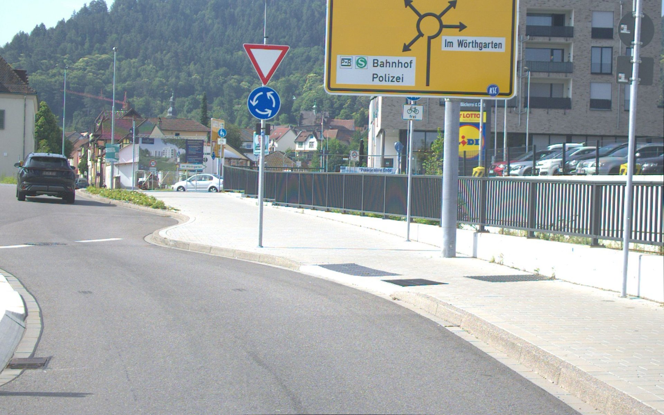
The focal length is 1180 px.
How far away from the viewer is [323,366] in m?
9.10

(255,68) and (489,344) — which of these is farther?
(255,68)

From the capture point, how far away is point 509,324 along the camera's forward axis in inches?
423

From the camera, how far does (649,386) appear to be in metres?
7.86

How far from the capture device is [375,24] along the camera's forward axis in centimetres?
1934

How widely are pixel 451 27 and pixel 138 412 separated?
12.9m

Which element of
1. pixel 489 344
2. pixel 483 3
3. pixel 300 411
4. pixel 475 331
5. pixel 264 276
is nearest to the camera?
pixel 300 411

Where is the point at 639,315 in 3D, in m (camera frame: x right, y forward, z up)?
(3.06, 11.72, -1.10)

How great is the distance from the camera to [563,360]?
29.0 feet

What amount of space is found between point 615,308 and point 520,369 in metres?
3.37

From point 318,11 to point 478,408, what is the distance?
12596 mm

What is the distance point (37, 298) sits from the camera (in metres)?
13.6

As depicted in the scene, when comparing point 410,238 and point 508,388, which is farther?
point 410,238

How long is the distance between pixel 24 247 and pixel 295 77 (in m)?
5.75

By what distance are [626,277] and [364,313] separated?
11.0 ft

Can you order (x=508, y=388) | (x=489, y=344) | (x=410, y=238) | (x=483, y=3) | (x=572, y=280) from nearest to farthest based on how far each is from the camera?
(x=508, y=388)
(x=489, y=344)
(x=572, y=280)
(x=483, y=3)
(x=410, y=238)

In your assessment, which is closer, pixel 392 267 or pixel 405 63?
pixel 392 267

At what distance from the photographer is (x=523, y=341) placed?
31.7 ft

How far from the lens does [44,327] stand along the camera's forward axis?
11.4 meters

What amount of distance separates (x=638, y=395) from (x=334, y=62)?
1253 centimetres

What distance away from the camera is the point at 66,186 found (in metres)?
39.0

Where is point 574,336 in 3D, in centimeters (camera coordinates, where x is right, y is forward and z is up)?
(208, 1006, -113)

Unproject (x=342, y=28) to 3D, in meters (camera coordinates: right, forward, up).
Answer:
(0.21, 19.36, 2.83)
